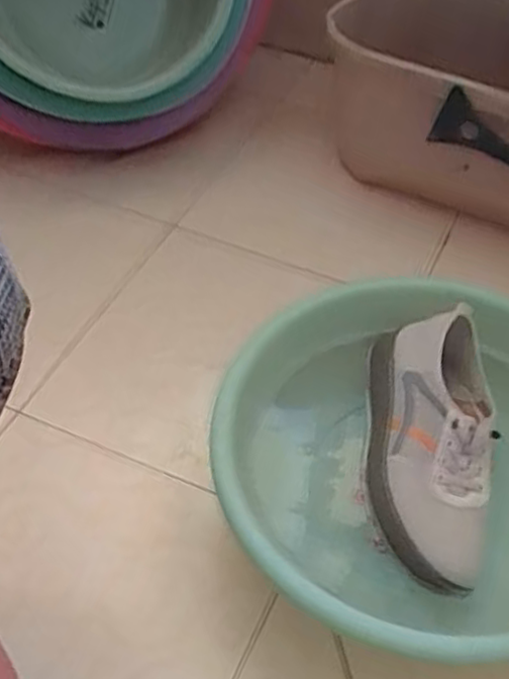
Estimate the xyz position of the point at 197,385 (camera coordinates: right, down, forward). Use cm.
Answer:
(-5.4, 4.8, 70.1)

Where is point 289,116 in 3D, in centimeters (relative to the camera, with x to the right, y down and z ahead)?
(5.2, -30.2, 101.4)

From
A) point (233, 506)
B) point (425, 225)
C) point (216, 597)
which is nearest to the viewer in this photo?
point (233, 506)

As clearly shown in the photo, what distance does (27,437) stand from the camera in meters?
0.674

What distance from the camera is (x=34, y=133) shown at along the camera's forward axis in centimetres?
90.6

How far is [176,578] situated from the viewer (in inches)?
22.89

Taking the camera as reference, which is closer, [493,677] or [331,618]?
[331,618]

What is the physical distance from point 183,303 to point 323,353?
0.201 meters

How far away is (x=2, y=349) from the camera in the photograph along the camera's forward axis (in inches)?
13.79

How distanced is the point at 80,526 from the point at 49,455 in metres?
0.079

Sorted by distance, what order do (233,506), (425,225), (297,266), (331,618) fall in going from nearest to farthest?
(331,618)
(233,506)
(297,266)
(425,225)

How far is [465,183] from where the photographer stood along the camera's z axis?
2.796 ft

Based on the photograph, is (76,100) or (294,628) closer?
(294,628)

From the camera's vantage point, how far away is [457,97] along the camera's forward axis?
2.508 ft

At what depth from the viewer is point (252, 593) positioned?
569mm

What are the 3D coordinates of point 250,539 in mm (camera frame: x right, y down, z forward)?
(-1, 142, 490)

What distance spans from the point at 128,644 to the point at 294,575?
158mm

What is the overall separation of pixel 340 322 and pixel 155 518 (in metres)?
0.253

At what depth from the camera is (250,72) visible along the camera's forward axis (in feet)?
3.724

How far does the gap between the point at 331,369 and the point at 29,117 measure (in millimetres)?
485

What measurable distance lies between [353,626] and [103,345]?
423mm

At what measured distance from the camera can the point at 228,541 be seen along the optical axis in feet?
1.962

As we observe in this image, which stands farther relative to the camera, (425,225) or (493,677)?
(425,225)
